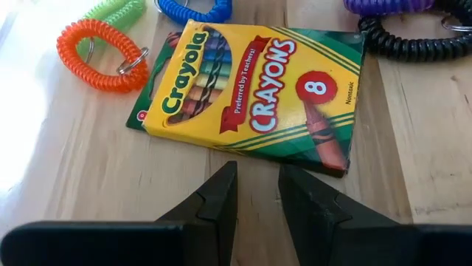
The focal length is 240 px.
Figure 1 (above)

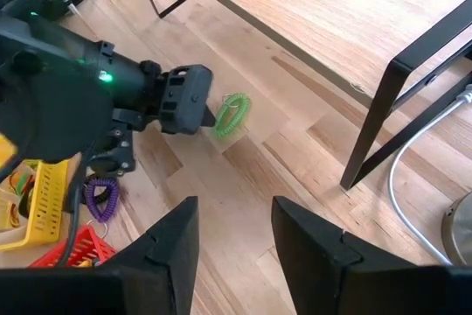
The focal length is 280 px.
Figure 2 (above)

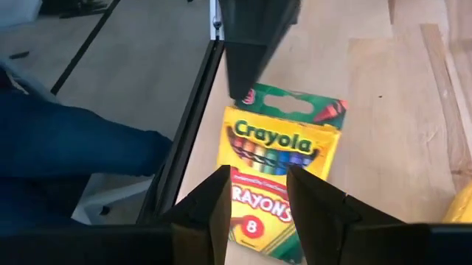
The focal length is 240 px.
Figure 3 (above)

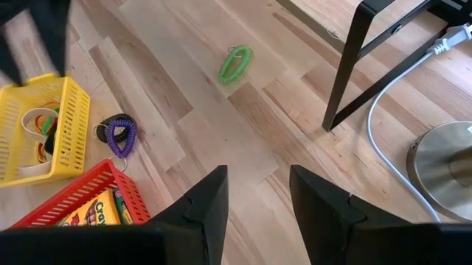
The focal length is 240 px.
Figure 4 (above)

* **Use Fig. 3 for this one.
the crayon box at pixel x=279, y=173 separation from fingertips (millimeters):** 39
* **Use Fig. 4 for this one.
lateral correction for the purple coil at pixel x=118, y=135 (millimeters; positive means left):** 183
